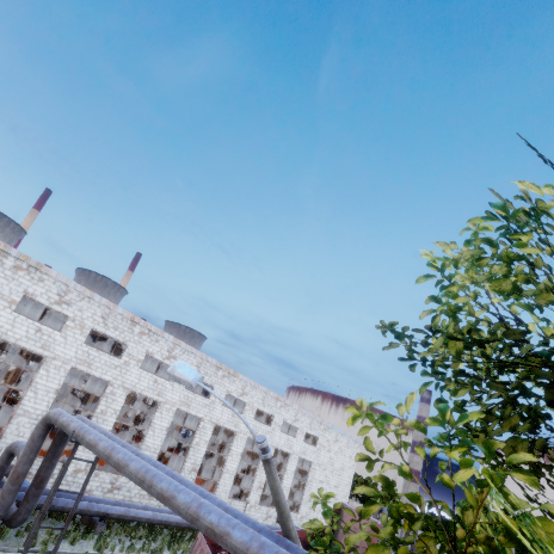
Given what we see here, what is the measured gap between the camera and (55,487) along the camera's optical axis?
12062mm

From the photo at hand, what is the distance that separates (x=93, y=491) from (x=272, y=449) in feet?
59.1

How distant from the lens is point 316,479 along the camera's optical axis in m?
43.2

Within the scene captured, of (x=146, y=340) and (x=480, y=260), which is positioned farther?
(x=146, y=340)

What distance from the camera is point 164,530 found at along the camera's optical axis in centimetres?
2382

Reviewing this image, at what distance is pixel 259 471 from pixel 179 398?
1269 cm

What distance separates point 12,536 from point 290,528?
1400 cm

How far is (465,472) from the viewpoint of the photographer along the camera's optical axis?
237 centimetres

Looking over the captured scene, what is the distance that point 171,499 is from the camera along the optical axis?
9214 millimetres

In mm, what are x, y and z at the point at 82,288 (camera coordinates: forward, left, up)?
(22070, 11885, -719)

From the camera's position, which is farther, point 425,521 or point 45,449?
point 45,449

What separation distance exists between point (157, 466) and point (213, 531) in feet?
12.5

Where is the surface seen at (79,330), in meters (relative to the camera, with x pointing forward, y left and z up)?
(22.17, 12.14, -3.27)

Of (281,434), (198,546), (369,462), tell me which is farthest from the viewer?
(281,434)

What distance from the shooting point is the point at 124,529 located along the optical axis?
20614mm

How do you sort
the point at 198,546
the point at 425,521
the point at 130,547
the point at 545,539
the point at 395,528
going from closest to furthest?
1. the point at 545,539
2. the point at 395,528
3. the point at 425,521
4. the point at 198,546
5. the point at 130,547

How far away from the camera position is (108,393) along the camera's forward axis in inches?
933

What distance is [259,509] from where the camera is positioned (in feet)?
117

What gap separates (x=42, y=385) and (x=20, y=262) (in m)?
7.09

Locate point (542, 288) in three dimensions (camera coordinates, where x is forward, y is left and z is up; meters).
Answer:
(3.52, -2.21, -0.09)

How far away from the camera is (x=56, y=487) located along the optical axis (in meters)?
12.1

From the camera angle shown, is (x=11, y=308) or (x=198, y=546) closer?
(x=198, y=546)

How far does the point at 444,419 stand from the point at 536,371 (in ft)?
2.60
